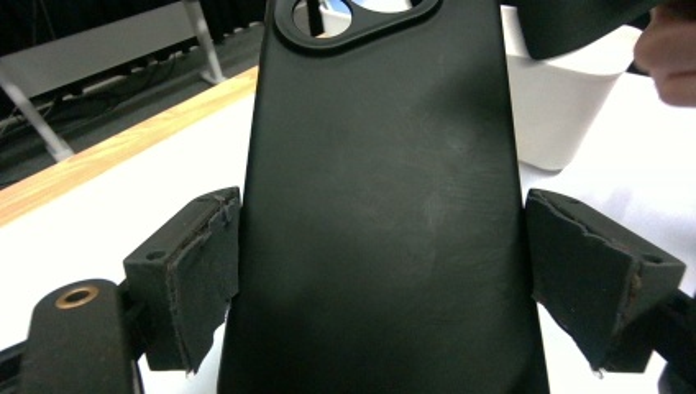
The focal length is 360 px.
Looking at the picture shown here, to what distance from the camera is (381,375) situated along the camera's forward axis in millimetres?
84

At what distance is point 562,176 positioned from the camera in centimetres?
30.3

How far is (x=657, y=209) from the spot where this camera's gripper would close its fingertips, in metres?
0.277

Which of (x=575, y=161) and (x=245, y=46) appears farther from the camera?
(x=245, y=46)

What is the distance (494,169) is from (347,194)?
4.0 centimetres

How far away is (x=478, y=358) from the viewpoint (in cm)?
8.3

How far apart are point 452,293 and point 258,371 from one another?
0.051 meters

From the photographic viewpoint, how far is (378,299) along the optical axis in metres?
0.088

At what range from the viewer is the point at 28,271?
10.49 inches

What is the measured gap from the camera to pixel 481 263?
88 millimetres

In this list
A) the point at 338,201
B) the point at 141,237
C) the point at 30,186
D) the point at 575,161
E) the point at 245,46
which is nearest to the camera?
the point at 338,201

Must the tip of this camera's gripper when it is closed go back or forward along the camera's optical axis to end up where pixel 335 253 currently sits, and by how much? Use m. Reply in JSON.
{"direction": "back", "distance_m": 0.022}

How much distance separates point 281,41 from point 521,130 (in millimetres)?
247

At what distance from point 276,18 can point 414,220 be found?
0.242 ft

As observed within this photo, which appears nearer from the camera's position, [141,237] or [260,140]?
[260,140]

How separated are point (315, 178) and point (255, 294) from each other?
1.34 inches

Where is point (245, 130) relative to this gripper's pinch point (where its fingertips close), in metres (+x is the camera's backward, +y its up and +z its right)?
(-0.269, 0.079, -0.120)

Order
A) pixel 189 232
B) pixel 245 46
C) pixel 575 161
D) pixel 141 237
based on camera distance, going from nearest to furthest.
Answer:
pixel 189 232
pixel 141 237
pixel 575 161
pixel 245 46

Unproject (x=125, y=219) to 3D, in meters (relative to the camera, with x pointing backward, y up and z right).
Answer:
(-0.299, -0.018, -0.188)

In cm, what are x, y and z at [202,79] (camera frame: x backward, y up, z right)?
(-186.5, 62.0, -76.4)

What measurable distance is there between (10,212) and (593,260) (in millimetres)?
462

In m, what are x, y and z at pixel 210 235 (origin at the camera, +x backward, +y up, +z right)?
(-0.078, -0.008, -0.030)

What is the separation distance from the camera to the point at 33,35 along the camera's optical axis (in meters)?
1.289

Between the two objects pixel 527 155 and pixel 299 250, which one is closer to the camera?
pixel 299 250

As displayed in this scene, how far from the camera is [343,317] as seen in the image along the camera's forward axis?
87mm

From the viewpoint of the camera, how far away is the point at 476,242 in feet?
0.292

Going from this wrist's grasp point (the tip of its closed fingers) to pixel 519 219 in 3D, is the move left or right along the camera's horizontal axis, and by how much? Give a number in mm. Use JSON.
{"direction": "right", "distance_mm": 34}
